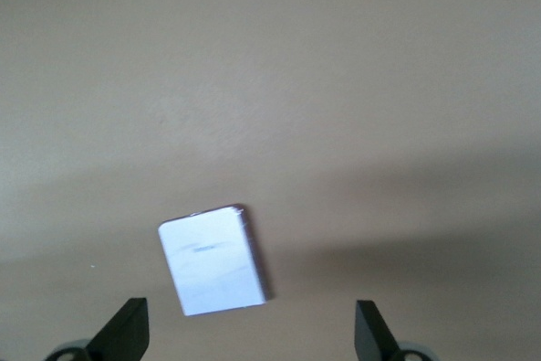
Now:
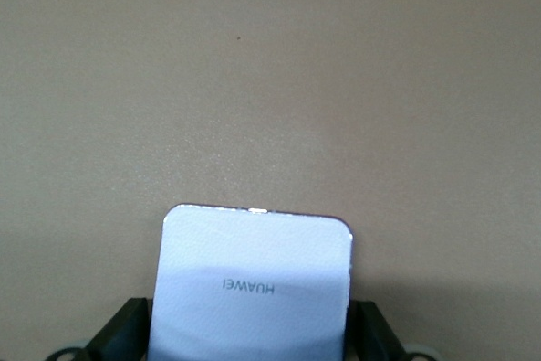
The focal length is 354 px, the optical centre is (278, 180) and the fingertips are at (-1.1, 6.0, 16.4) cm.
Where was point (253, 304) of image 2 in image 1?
[209, 255]
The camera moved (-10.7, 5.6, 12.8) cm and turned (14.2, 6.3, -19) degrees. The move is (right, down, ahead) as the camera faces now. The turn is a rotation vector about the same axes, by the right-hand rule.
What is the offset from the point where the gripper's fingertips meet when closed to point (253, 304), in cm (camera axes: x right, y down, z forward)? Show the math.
Match in image 1: (209, 255)
Lens distortion: small
Corrected for the turn = (209, 255) rotated by (-14.2, -6.3, 19) degrees = (122, 319)
Parallax in x = 122 - 253 = -131 px
Pixels from centre = 122 - 278 = -156 px
Depth = (focal length * move right - pixels from centre * move ahead) / parallax = (354 * (-10.7) - (-156) * 12.8) / (-131) = (-3787.8 - (-1996.8)) / (-131) = -1791 / (-131) = 13.7 cm
Right of the camera = (x - centre x) * depth / focal length = (253 - 278) * 13.7 / 354 = -1.0 cm
Down from the camera = (y - centre y) * depth / focal length = (304 - 180) * 13.7 / 354 = 4.8 cm
Offset = (right, down, depth) - fingertips = (-1.0, 4.8, 13.7) - (-1.1, 6.0, 16.4) = (0.1, -1.2, -2.7) cm
Between the fingers? maybe
